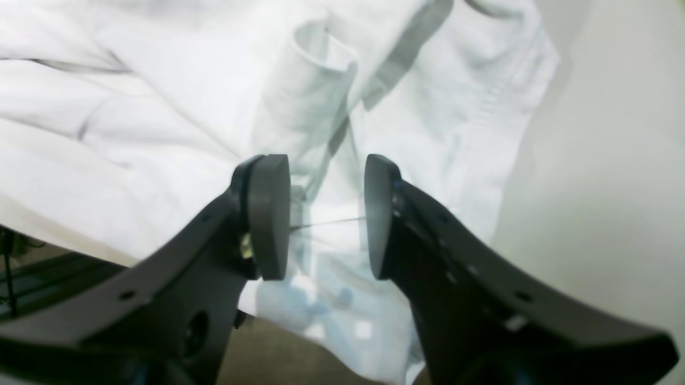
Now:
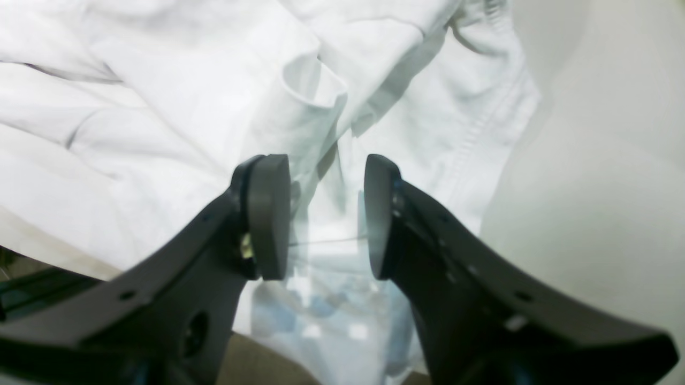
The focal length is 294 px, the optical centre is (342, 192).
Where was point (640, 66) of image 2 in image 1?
[673, 42]
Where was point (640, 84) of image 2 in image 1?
[673, 62]
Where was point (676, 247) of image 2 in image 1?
out of view
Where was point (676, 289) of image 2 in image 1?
out of view
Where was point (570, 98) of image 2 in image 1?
[598, 76]
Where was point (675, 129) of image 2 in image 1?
out of view
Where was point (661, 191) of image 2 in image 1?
out of view
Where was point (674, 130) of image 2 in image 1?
out of view
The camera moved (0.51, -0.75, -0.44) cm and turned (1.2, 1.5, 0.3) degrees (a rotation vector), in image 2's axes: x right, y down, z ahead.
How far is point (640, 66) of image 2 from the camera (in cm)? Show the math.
Match in image 1: (673, 42)
Lens distortion: too large to triangulate
Depth by eye ≈ 18.3 cm
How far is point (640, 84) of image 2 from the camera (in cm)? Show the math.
Match in image 1: (673, 62)
Lens distortion: too large to triangulate
Depth by eye ≈ 18.3 cm
